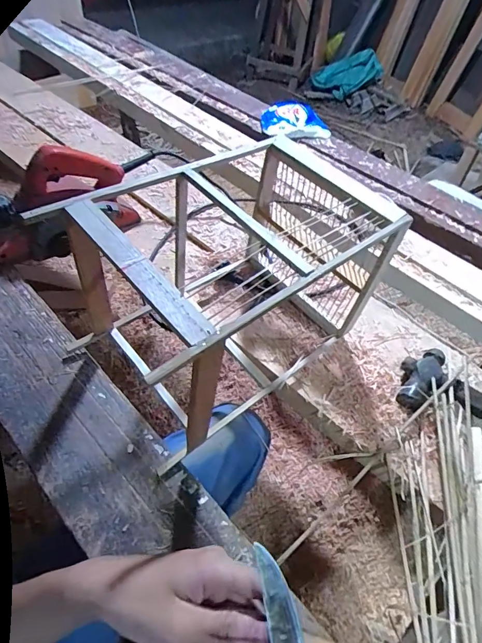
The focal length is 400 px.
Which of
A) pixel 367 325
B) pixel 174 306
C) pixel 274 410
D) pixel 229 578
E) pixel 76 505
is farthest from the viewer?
pixel 274 410

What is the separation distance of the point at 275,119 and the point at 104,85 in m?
0.460

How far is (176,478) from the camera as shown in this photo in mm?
453

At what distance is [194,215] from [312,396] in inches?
16.85

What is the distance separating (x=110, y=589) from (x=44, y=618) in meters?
0.064

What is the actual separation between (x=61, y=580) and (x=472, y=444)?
48.4cm

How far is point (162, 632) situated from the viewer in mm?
257

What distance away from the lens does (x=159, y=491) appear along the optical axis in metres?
0.443

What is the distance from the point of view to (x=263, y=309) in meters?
0.345

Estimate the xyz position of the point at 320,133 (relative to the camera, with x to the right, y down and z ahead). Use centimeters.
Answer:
(21.2, -50.1, 105.9)

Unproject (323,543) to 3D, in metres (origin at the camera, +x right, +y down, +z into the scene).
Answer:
(0.173, 0.465, 0.835)

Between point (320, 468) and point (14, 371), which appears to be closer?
point (14, 371)

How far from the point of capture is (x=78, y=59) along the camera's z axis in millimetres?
1143

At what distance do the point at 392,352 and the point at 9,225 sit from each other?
61.7cm

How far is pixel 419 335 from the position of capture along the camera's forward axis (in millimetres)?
645

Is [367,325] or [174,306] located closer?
[174,306]

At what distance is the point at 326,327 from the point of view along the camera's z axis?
61.9 centimetres

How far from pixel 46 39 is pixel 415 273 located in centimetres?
117.7

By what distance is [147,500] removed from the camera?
436 millimetres

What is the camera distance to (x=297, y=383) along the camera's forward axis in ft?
1.865

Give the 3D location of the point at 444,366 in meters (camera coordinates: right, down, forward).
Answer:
(0.301, 0.066, 0.589)

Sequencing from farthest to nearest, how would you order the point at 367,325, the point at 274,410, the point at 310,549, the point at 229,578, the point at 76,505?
the point at 274,410, the point at 310,549, the point at 367,325, the point at 76,505, the point at 229,578

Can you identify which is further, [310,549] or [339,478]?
[339,478]
